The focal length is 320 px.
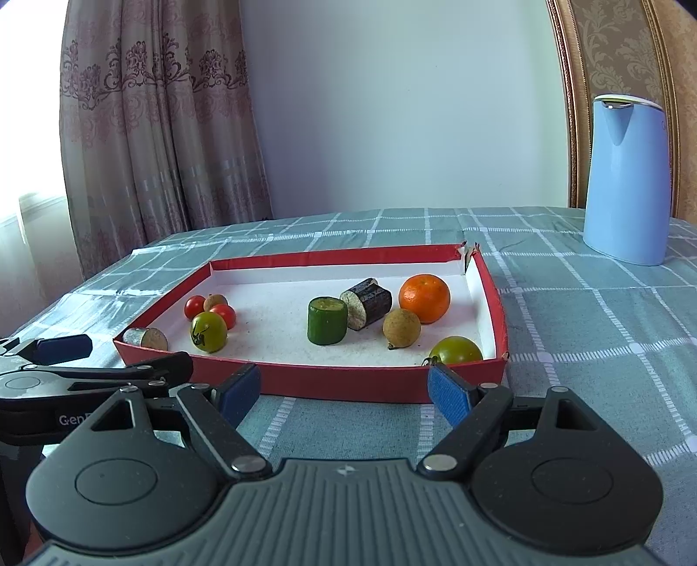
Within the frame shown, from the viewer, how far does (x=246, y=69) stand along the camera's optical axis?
117.0 cm

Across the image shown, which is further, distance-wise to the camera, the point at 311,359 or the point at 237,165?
the point at 237,165

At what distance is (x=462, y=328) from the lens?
0.257m

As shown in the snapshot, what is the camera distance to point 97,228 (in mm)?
807

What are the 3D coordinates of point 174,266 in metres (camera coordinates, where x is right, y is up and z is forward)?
(-0.304, 0.043, 0.520)

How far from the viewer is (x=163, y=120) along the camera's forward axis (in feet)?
2.972

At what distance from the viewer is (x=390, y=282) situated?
1.139 feet

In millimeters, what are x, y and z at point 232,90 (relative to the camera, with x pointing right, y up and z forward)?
(-499, 882, 1175)

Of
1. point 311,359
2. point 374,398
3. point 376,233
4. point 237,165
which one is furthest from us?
point 237,165

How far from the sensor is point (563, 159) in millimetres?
827

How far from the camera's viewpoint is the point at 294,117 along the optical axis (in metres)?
1.205

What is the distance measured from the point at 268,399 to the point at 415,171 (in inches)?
42.15

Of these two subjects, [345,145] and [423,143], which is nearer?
[423,143]

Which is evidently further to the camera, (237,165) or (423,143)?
(237,165)

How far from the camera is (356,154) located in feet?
3.854

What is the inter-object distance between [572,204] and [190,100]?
133.4 cm

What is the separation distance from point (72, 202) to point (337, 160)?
97.4cm

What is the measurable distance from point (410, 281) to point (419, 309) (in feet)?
0.091

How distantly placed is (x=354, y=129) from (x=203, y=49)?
2.464 ft

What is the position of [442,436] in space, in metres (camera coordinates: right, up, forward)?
(0.055, -0.083, 0.168)

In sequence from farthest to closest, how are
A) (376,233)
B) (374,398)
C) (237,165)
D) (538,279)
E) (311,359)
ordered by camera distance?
(237,165) → (376,233) → (538,279) → (311,359) → (374,398)

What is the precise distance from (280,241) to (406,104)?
31.45 inches

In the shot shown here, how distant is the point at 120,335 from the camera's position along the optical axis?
25.0 cm
